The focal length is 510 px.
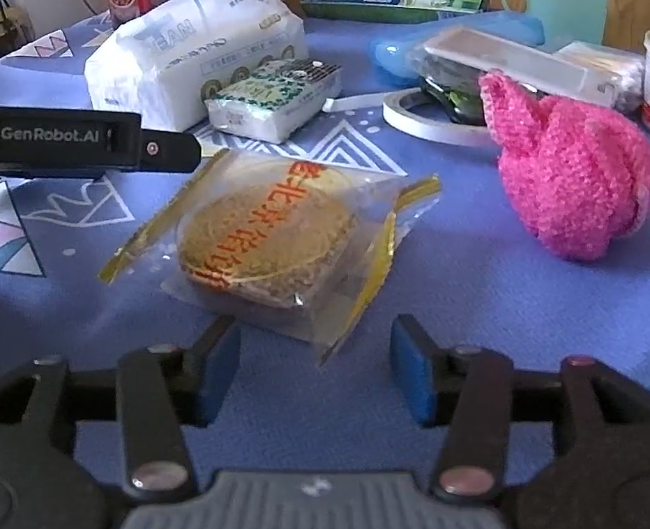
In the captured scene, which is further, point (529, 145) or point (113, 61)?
point (113, 61)

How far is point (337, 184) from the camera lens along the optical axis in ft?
0.59

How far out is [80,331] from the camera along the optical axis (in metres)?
0.19

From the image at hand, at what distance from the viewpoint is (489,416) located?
0.245 feet

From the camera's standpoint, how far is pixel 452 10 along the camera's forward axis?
1.459 ft

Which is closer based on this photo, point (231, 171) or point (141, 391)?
point (141, 391)

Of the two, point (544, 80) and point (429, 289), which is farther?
point (544, 80)

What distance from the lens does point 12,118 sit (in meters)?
0.14

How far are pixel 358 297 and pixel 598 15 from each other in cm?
38.1

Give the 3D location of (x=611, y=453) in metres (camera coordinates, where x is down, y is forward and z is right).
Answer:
(0.027, 0.059, 0.038)

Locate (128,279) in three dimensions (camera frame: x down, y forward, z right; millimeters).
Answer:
(8, 214, -85)

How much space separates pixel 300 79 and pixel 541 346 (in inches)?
8.64

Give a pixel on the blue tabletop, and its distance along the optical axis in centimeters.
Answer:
(641,336), 15.5 centimeters

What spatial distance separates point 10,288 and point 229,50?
0.683ft

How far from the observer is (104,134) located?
16.4cm

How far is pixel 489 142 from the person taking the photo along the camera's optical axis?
0.25 m

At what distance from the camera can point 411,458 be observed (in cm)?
14.2

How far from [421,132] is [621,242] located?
4.60 inches

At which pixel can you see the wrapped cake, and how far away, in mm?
(268, 238), 165 mm
